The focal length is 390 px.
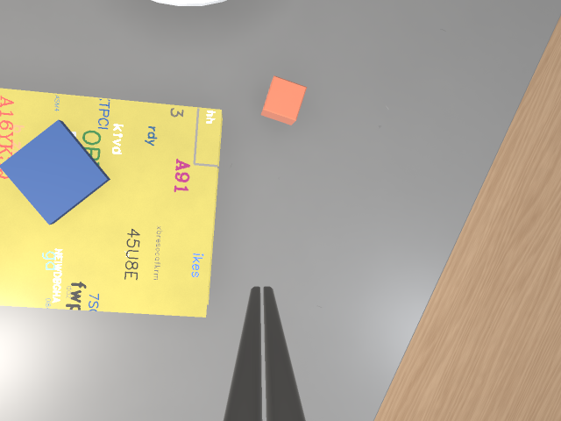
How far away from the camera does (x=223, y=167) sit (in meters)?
0.337

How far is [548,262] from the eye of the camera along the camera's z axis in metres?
1.321

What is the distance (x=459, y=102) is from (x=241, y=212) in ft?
0.720

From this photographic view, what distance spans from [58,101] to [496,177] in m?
1.307

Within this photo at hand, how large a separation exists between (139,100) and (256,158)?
0.110 meters

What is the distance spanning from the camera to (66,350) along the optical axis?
33.2cm

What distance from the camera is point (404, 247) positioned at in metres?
0.363

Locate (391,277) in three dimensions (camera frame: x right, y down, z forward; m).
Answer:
(0.101, 0.062, 0.364)

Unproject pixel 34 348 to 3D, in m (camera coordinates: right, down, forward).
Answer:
(-0.215, 0.121, 0.328)

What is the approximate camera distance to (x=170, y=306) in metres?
0.308

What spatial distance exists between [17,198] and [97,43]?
142 mm

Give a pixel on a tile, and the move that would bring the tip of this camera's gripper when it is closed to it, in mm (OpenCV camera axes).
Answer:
(54, 172), offset (-162, -57, 145)

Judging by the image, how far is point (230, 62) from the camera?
0.331m

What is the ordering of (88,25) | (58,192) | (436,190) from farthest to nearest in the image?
(436,190), (88,25), (58,192)

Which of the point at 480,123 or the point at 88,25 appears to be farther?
the point at 480,123

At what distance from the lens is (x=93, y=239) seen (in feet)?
0.971

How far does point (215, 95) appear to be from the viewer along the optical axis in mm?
331

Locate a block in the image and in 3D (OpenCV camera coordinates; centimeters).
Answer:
(283,100), at (0.2, -8.8, 31.1)

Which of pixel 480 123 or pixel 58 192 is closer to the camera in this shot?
pixel 58 192

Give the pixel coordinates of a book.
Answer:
(5, 239)
